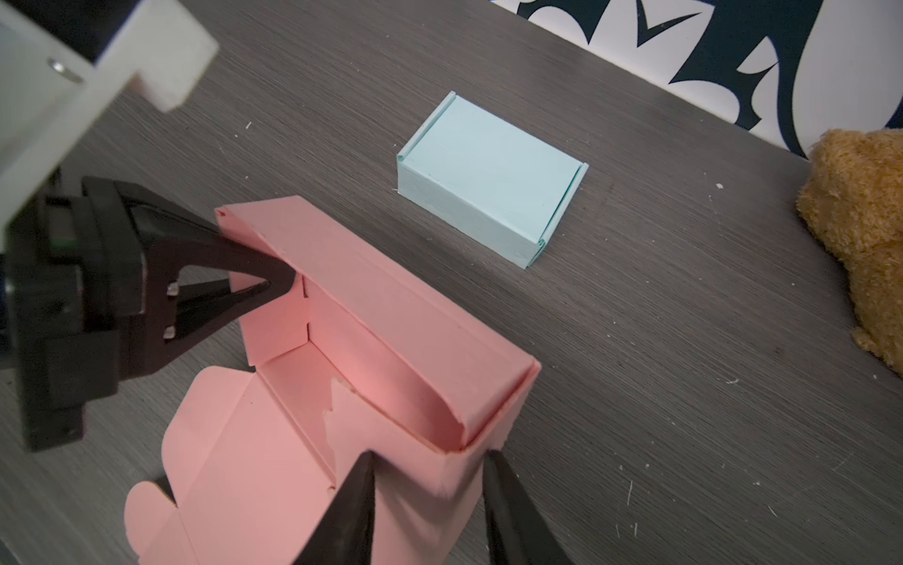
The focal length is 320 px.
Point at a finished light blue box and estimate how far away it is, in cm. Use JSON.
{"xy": [478, 171], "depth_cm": 29.0}
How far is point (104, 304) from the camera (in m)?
0.100
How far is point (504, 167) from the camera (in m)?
0.294
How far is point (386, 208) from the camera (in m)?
0.318
